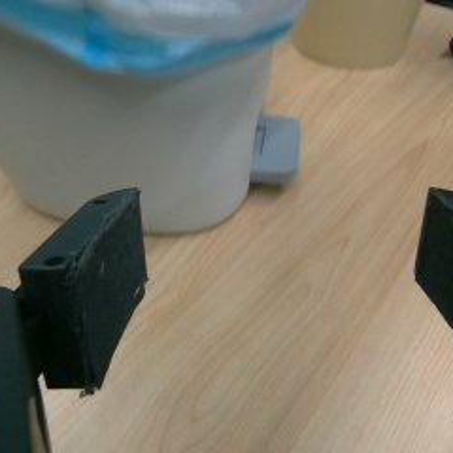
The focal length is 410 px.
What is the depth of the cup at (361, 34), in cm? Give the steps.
Real size ~ 12.5 cm
Edge pixels: (293, 34), (408, 34)
Size in the image = 408 - 293 = 115 px
Depth = focal length * real size / size in the image = 410 * 12.5 / 115 = 44.6 cm
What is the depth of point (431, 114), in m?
0.397
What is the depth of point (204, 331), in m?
0.238
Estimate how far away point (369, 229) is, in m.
0.295
